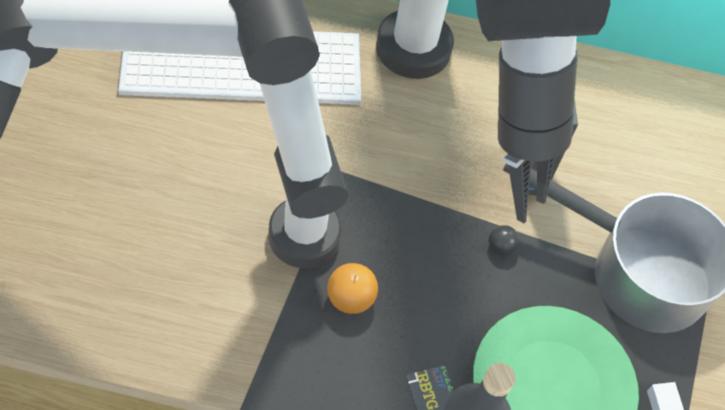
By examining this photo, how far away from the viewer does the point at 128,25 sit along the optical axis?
1115 mm

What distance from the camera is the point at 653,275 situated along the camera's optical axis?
4.897 feet

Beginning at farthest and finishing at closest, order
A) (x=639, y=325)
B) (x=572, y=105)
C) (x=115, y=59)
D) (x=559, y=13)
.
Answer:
(x=115, y=59)
(x=639, y=325)
(x=572, y=105)
(x=559, y=13)

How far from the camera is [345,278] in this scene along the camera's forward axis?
4.521 ft

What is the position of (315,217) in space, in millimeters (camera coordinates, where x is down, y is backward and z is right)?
(16, -1342, -60)

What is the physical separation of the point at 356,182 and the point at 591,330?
38.9 cm

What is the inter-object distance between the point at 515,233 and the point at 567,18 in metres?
0.564

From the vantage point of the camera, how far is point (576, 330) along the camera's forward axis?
1.428 metres

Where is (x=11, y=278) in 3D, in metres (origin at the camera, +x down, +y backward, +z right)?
(0.098, -1.395, -0.463)

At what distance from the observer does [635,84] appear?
5.495ft

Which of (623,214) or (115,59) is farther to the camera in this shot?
(115,59)

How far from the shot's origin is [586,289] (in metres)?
1.474

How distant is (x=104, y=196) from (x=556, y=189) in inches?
24.46

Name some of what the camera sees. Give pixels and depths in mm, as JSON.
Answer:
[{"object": "pot", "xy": [657, 256], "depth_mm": 1509}]

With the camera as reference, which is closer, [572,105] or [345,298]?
[572,105]

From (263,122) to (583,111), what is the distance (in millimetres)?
494

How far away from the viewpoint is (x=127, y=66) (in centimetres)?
157.1

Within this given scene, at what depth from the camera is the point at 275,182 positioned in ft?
4.965
